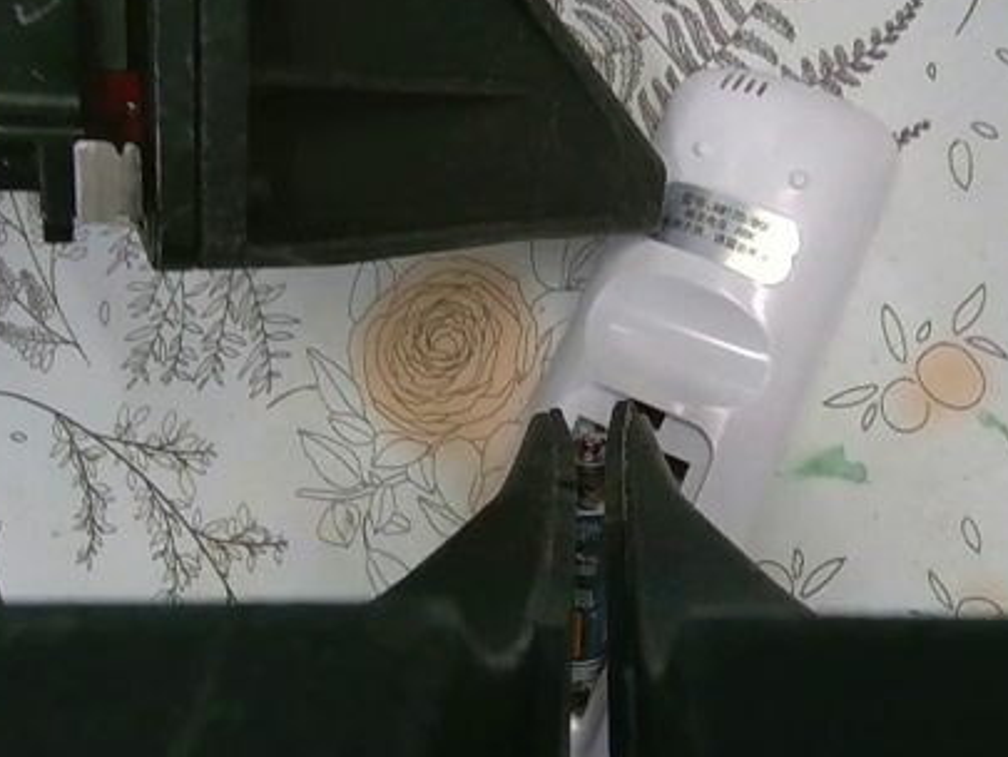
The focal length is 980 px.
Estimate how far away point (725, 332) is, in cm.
16.7
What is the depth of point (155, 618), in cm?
3.5
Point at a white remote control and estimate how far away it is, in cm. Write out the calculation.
Position in the image: (708, 315)
Edge pixels: (617, 242), (828, 337)
Apparent size = √((828 − 617)² + (337 − 242)²) = 231 px
True size ≈ 4.1 cm
Distance from the camera = focal length × true size / apparent size = 980 × 4.1 / 231 = 17.4 cm
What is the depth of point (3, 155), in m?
0.10
